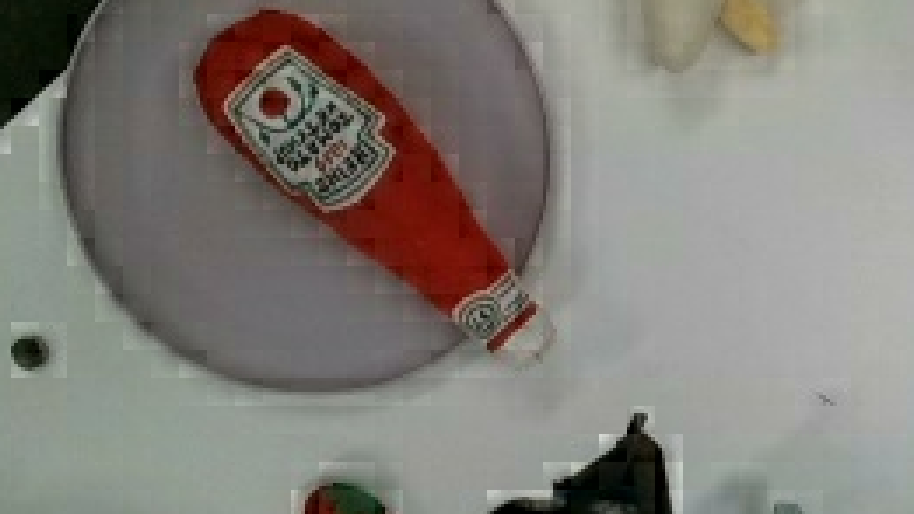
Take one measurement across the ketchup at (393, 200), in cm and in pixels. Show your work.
Real size ≈ 21.4 cm
Edges: (226, 33), (546, 352)
Size in the image = √((546 − 226)² + (352 − 33)²) = 452 px
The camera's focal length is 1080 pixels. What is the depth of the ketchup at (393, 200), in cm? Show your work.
Depth = focal length × real size / size in the image = 1080 × 21.4 / 452 = 51.1 cm
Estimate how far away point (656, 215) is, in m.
0.55
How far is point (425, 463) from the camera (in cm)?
55.7
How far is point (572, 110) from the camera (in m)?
0.55
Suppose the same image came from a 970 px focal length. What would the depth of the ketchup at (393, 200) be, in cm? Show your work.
Depth = focal length × real size / size in the image = 970 × 21.4 / 452 = 45.9 cm
